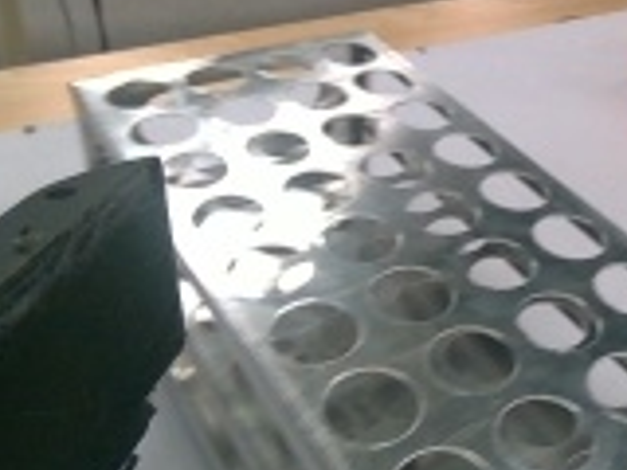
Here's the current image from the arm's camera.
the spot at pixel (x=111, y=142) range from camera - 25.2 centimeters
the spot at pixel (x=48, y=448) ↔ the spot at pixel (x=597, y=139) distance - 35.8 centimeters
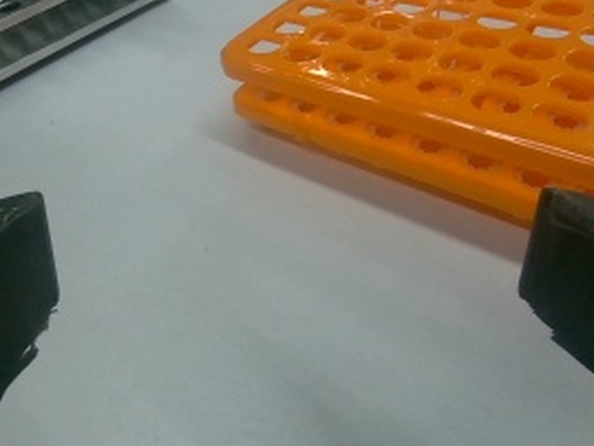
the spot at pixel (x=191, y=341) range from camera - 17.9 centimeters
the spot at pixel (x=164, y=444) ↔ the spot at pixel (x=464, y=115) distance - 15.8 centimeters
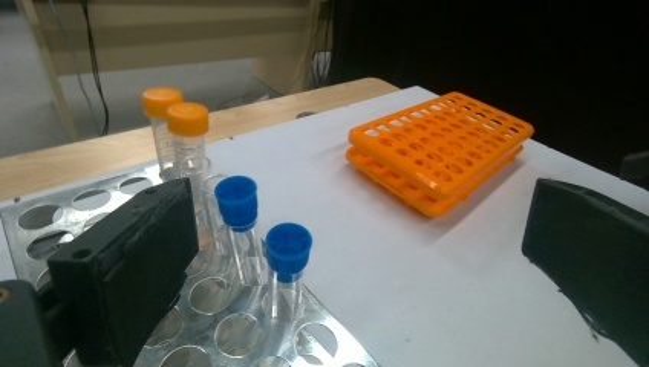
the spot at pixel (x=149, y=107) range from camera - 17.9 centimeters
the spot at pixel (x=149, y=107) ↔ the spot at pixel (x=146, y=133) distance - 26.0 centimeters
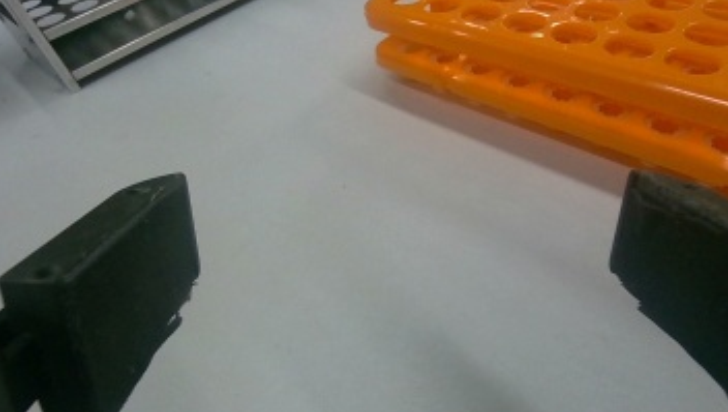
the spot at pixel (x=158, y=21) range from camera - 33.5 centimeters
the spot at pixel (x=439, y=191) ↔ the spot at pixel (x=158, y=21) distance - 26.6 centimeters
